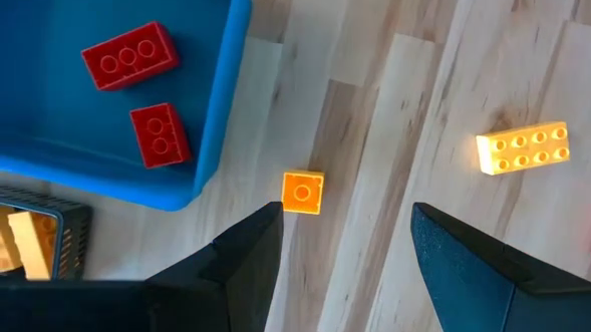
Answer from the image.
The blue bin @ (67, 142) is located 30.0 centimeters from the end effector's fingertips.
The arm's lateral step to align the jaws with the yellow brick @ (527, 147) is 15.4 centimeters right.
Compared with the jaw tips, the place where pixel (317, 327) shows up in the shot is lower.
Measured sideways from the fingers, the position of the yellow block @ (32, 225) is 24.9 centimeters left.
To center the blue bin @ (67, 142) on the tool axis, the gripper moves 23.9 centimeters left and 2.6 centimeters down.
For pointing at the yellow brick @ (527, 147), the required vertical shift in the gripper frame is down.
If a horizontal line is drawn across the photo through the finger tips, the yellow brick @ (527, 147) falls above it.
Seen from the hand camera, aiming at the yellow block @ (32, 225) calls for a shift down.
